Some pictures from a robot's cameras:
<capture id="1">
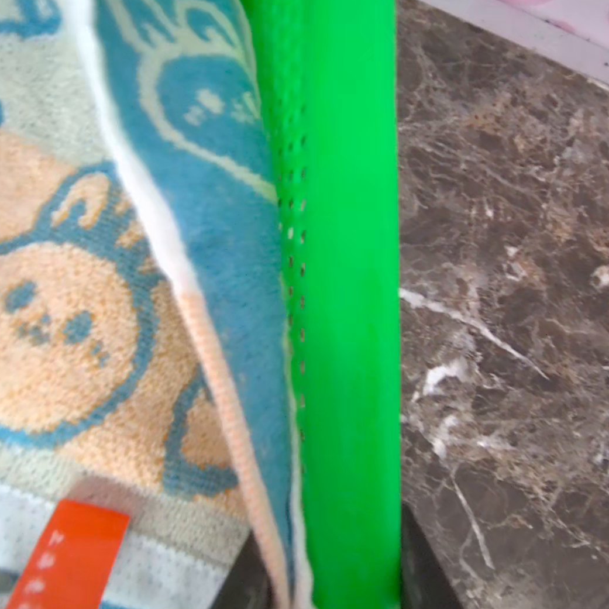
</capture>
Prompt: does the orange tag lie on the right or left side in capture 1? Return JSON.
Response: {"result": "left"}

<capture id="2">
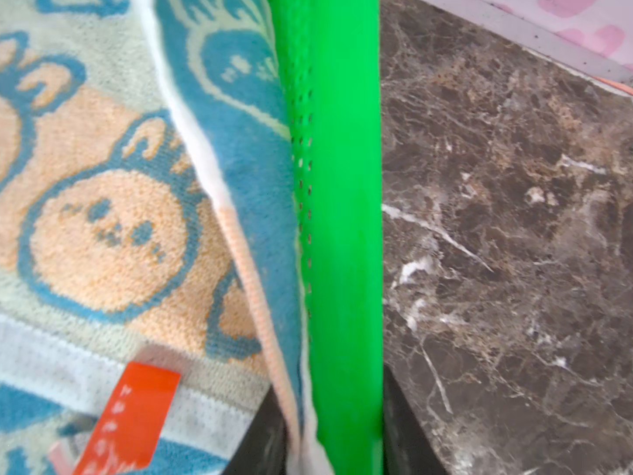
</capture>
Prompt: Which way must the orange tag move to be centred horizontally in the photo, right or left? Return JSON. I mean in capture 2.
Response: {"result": "right"}

